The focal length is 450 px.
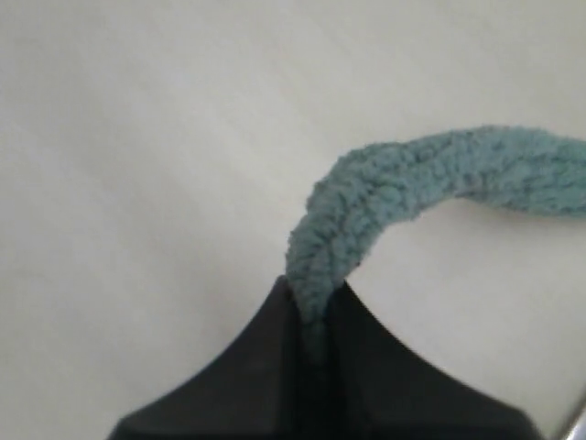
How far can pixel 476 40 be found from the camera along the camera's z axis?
0.842 ft

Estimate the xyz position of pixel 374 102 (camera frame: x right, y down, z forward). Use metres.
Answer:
(0.046, -0.056, 0.256)

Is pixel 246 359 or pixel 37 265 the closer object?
pixel 246 359

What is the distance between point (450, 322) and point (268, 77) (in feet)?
0.549

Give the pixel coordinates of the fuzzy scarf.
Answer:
(439, 174)

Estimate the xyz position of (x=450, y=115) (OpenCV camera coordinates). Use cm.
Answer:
(8.8, -4.7, 25.2)

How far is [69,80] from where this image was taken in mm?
273

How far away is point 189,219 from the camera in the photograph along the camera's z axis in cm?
25.4

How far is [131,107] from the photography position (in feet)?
0.875

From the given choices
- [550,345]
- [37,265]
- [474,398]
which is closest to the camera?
[474,398]

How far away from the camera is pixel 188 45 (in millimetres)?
270

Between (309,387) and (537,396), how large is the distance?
17.6 centimetres

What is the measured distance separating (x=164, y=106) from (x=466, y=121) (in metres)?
0.172

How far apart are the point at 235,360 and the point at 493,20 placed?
255mm

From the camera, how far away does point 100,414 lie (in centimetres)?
24.0

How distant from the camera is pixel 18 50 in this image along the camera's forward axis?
27.9 cm

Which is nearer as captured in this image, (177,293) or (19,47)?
(177,293)

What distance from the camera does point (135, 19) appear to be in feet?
0.903
